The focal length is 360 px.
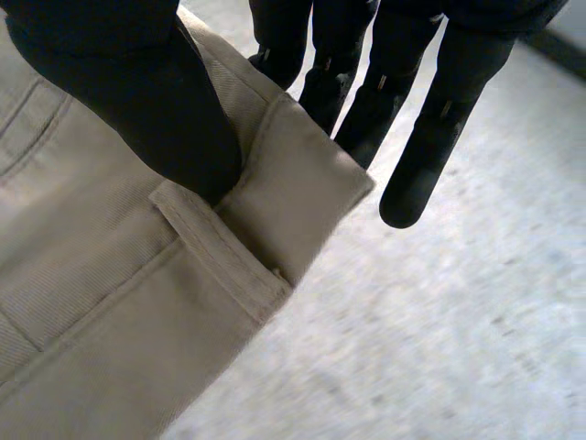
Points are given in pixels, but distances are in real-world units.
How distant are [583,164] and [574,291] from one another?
391mm

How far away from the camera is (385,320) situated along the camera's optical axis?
56.0cm

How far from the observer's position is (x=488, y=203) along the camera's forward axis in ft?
2.432

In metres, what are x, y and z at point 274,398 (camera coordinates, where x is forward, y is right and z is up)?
(0.469, -0.020, -0.237)

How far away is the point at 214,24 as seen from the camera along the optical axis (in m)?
0.840

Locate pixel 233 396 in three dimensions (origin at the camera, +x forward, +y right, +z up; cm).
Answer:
(46.0, -7.3, -23.0)

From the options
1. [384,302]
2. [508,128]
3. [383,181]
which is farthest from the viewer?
[508,128]

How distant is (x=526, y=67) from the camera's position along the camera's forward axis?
3.477 feet

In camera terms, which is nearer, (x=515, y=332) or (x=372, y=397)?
(x=372, y=397)

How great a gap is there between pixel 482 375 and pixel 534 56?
1040mm

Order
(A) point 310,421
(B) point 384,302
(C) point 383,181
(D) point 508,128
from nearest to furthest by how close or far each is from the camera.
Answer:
1. (A) point 310,421
2. (B) point 384,302
3. (C) point 383,181
4. (D) point 508,128

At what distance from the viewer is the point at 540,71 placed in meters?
1.068

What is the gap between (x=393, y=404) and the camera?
498mm

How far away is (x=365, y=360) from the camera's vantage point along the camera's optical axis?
52.1cm

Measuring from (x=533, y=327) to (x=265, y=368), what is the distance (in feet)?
1.538

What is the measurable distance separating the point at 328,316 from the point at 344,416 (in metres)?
0.134

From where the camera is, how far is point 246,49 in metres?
0.819

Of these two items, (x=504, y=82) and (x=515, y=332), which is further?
(x=504, y=82)

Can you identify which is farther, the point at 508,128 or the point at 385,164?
the point at 508,128

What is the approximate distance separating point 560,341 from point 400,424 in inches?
13.53

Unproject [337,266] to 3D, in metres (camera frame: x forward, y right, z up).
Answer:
(0.589, 0.077, -0.080)

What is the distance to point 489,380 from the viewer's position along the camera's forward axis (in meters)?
0.547

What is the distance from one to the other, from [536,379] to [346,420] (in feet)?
1.072
